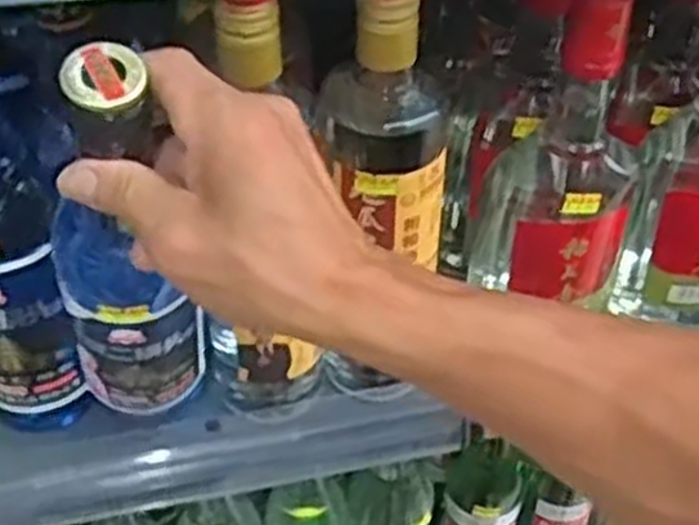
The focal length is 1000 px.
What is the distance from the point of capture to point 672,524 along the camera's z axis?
0.369 metres

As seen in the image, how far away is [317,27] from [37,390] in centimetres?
25.1

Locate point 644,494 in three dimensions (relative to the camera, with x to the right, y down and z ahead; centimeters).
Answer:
(10.9, 8.6, 36.6)

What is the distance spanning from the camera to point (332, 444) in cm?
63.1

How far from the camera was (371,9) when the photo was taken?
0.455m

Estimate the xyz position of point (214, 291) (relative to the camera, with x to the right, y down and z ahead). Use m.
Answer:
(-0.047, 0.010, 0.360)

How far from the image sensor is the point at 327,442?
2.062ft

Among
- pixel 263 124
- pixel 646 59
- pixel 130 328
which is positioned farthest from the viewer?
pixel 646 59

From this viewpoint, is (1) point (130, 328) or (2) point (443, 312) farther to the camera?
(1) point (130, 328)

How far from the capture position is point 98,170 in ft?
1.239

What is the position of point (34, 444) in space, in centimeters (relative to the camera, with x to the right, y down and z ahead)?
(-17.9, 10.3, 60.1)

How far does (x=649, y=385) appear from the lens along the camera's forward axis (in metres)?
0.359

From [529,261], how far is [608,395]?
23.0 cm

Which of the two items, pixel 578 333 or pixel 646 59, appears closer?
pixel 578 333

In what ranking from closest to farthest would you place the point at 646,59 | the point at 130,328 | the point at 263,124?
the point at 263,124, the point at 130,328, the point at 646,59

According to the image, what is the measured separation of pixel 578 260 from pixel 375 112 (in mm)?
167

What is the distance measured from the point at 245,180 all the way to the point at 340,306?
5.6 cm

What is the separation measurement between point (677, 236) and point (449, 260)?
0.535ft

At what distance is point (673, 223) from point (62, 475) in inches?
15.42

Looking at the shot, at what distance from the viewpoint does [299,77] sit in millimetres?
542

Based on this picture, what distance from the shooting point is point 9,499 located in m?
0.605

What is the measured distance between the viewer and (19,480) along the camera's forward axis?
60.4 cm
